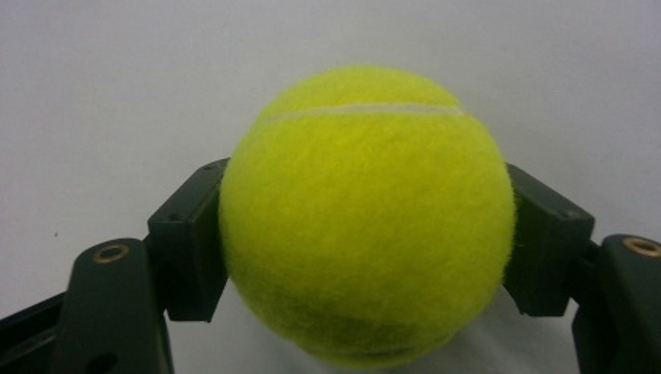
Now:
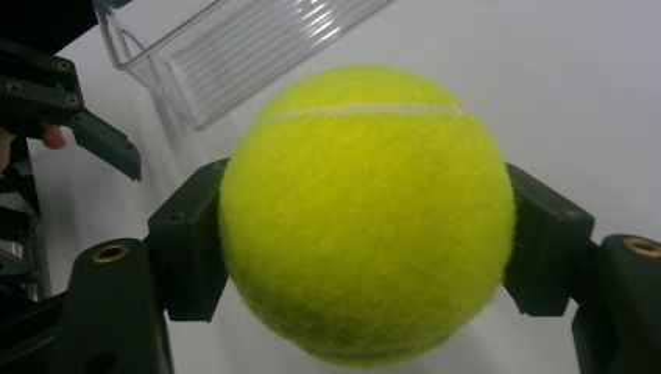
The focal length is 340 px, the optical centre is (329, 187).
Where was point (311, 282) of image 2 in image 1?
moved
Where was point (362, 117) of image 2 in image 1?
moved
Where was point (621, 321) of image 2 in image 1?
on the gripper
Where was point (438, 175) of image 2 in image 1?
moved
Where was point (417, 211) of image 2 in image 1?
moved
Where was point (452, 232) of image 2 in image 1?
moved
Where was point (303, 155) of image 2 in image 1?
moved
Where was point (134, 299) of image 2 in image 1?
on the gripper
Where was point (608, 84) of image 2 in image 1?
out of view
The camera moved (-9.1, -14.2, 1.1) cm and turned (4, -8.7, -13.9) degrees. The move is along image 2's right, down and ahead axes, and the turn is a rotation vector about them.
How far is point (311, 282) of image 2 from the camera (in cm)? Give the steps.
Match in image 1: it moved, so can't triangulate
Depth ≈ 6.1 cm
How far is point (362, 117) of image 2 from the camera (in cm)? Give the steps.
Match in image 1: it moved, so can't triangulate
Depth ≈ 6.2 cm
